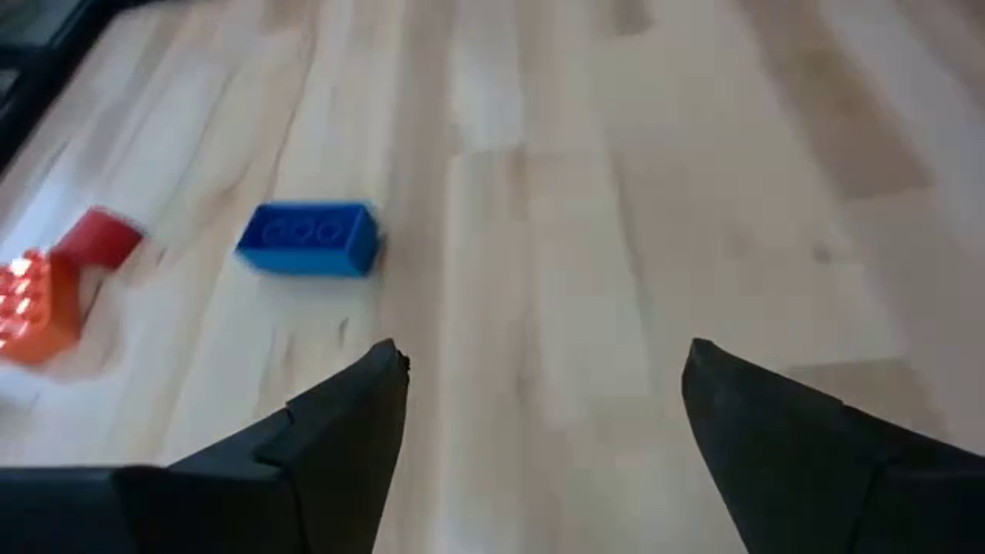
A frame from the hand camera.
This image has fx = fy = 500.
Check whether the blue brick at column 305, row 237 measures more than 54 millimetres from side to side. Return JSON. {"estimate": false}
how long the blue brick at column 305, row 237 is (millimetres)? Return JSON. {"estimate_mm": 68}
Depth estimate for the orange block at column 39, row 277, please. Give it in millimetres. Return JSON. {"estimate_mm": 273}
